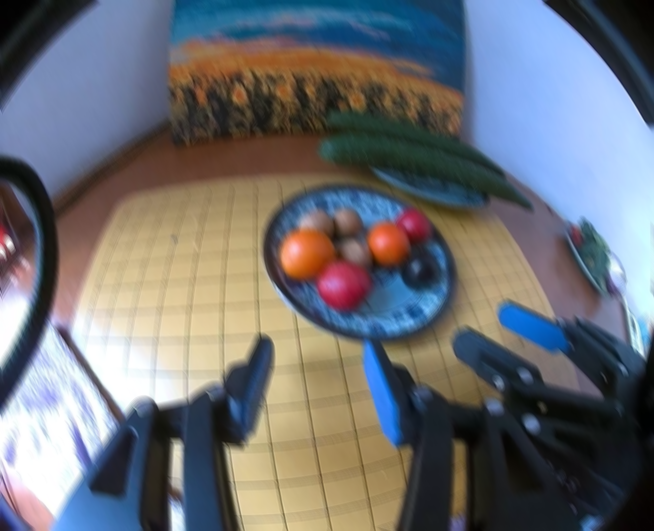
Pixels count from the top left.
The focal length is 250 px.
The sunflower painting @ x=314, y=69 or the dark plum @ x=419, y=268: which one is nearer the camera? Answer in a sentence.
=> The dark plum is in front.
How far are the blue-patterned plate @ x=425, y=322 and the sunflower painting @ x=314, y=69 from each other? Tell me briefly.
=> Approximately 356 millimetres.
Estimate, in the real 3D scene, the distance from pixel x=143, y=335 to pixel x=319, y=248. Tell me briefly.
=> About 133 millimetres.
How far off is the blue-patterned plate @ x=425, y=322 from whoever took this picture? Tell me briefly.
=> Around 151 millimetres.
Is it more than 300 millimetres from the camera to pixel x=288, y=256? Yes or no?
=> No.
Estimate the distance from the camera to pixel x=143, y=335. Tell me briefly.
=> 138 millimetres from the camera.
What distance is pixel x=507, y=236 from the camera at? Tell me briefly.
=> Roughly 244 millimetres.
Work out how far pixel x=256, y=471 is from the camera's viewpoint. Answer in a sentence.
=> It's roughly 103 millimetres from the lens.
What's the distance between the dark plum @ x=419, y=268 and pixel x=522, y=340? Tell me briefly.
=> About 131 millimetres, straight-line.
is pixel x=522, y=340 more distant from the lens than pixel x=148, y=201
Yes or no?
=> No.
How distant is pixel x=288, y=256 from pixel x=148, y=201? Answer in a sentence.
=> The distance is about 184 millimetres.
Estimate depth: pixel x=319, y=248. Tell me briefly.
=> Close to 151 millimetres.
